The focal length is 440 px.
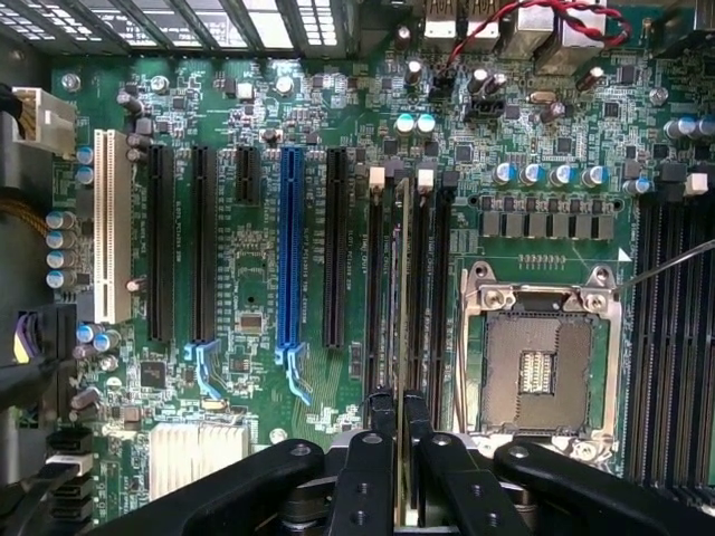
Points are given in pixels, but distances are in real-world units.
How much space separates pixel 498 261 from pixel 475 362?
48mm

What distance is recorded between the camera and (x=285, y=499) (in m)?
0.10

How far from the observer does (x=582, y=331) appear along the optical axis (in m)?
0.20

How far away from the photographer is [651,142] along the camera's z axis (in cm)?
19.8

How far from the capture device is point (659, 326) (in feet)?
0.66

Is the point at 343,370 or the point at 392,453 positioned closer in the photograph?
the point at 392,453

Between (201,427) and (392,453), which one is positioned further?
(201,427)

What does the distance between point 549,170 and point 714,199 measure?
0.07 metres

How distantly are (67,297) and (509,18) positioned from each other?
0.23m

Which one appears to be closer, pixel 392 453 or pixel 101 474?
pixel 392 453

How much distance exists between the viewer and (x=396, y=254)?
201 mm

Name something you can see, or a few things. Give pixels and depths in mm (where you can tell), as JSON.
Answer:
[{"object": "green motherboard", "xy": [257, 257], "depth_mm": 205}, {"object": "square metal processor socket", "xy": [536, 357], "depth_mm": 203}, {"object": "thin green ram stick", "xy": [400, 279]}]

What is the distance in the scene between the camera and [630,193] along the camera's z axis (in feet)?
0.65

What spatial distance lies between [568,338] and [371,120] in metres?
0.14

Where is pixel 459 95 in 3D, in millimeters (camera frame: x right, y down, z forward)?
(47, -81, 199)

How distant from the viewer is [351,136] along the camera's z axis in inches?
7.94

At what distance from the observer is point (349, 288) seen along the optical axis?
205 mm

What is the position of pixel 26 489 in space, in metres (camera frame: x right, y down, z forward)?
(-0.163, 0.107, 0.214)
